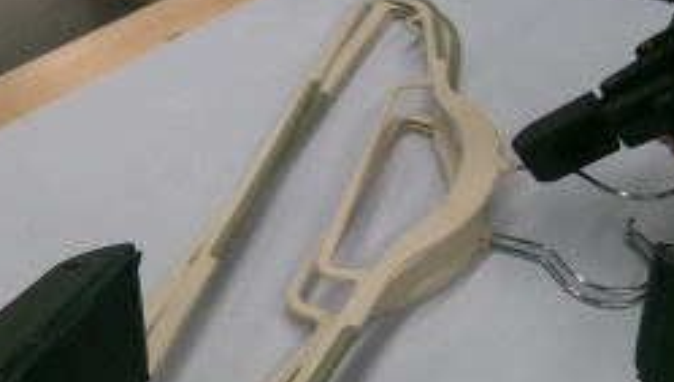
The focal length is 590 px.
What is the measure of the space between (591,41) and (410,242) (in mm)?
243

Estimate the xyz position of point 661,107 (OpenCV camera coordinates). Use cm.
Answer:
(12.2, -3.1, 22.4)

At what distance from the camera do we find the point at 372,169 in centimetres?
32.8

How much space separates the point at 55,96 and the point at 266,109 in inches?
6.65

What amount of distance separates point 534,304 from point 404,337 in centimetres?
6.1

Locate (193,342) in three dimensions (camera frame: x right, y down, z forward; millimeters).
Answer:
(-62, 66, 250)

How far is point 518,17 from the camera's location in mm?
446

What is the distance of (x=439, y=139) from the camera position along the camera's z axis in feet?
1.114

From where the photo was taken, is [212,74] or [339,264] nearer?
[339,264]

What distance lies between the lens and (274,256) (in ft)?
0.935

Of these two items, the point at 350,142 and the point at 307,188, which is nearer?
the point at 307,188

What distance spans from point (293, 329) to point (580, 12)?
0.341 m

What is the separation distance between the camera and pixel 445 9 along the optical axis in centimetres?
45.9

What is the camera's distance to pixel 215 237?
29.1 centimetres

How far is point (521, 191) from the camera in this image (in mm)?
314

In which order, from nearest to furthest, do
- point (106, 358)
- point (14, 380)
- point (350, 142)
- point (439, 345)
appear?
point (14, 380) < point (106, 358) < point (439, 345) < point (350, 142)

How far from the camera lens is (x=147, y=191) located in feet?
1.055
